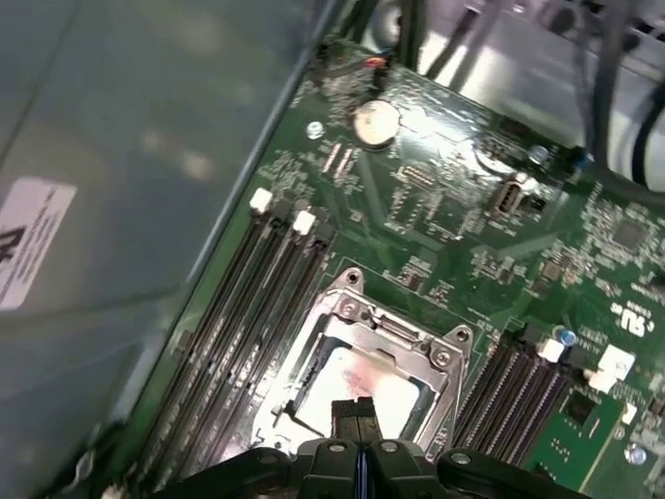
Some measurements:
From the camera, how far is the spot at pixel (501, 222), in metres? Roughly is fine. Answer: 0.19 metres
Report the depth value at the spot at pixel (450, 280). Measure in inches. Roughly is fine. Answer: 7 inches
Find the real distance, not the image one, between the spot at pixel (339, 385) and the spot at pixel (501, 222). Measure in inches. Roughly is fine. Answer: 4 inches
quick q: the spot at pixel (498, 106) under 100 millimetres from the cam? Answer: no
